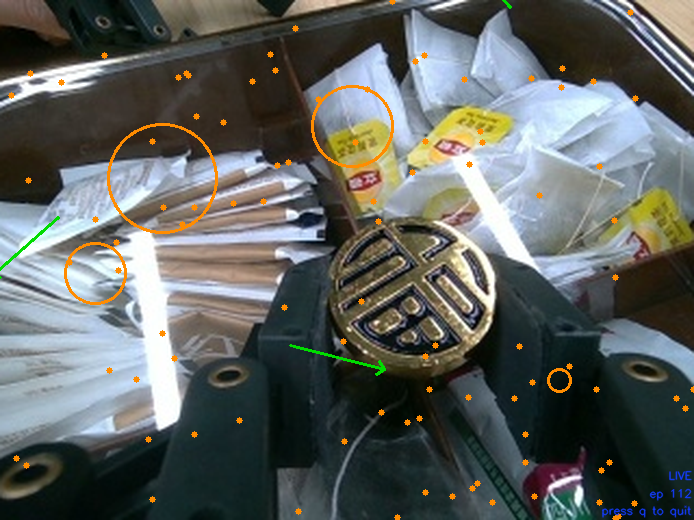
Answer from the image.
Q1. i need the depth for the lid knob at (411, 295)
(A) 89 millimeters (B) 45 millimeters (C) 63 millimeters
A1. (A)

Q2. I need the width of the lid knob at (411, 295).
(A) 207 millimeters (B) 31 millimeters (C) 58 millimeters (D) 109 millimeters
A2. (B)

